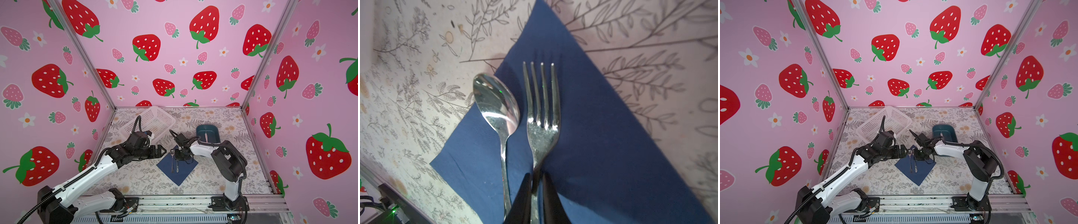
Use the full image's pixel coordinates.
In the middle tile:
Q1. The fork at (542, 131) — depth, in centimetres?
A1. Somewhere near 8.2 cm.

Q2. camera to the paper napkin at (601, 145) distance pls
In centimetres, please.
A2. 7.1 cm, roughly.

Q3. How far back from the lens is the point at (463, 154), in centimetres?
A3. The camera is 13.2 cm from the point at (463, 154).

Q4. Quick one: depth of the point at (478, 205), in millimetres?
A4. It's about 147 mm away.

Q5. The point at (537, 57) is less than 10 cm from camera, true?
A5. yes

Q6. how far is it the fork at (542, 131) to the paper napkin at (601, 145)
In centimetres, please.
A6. Estimated: 3.6 cm.

